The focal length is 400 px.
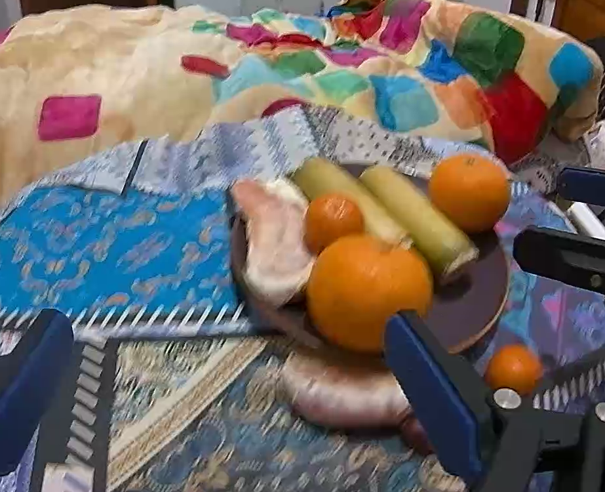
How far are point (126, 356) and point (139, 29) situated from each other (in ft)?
2.468

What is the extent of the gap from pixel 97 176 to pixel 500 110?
2.110 feet

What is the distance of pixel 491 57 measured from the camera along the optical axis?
65.3 cm

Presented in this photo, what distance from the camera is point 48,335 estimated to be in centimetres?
8.5

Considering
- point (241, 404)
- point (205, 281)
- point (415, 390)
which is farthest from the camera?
point (205, 281)

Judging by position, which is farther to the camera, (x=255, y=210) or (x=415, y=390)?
(x=255, y=210)

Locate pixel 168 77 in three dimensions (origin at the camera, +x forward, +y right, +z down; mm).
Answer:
(522, -188, -243)

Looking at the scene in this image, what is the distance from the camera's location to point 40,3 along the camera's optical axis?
71.18 inches

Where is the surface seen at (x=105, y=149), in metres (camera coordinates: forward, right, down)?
(0.448, -0.244, -0.118)

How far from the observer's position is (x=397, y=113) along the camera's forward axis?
1.949 feet

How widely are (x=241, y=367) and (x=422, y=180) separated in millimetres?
216

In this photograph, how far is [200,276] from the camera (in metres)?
0.259

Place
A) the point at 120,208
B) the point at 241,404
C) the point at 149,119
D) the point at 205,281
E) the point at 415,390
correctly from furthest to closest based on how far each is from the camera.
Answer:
1. the point at 149,119
2. the point at 120,208
3. the point at 205,281
4. the point at 241,404
5. the point at 415,390

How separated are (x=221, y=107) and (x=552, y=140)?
664 mm

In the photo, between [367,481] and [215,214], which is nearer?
[367,481]

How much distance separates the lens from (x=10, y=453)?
5.9cm

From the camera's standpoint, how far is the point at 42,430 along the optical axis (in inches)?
6.44

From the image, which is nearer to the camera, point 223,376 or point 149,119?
point 223,376

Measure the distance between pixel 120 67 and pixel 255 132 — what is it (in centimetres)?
28.2

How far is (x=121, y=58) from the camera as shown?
58.2 cm

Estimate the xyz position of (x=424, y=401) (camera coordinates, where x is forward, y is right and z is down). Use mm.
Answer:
(93, 32, 39)

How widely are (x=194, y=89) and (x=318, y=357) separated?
446mm

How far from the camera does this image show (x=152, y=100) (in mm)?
492
